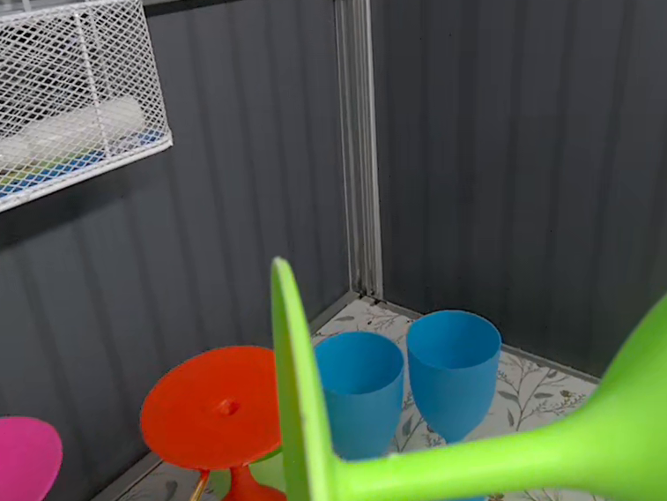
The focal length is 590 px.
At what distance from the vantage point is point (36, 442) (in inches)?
10.22

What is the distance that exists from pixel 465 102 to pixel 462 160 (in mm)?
73

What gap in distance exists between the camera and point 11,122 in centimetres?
40.5

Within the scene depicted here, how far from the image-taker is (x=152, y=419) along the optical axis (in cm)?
26.2

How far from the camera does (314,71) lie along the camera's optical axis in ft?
2.568

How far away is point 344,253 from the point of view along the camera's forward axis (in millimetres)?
937

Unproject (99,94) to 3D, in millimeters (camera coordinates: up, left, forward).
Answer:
(101, 163, 413)

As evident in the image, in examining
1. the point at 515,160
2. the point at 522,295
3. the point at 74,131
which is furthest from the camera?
the point at 522,295

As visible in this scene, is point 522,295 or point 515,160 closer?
point 515,160

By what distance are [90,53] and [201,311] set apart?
374mm

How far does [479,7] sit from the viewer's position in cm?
69.1

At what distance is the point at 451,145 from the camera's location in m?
0.787

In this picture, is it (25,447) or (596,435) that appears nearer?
(596,435)

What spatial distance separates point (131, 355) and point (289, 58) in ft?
1.250

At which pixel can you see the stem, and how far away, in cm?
[451, 460], 9.2 cm

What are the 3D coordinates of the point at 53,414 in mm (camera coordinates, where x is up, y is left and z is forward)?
(-152, 279, 591)

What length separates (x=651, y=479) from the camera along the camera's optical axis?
3.49 inches

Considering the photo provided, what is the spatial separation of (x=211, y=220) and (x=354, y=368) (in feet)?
0.838
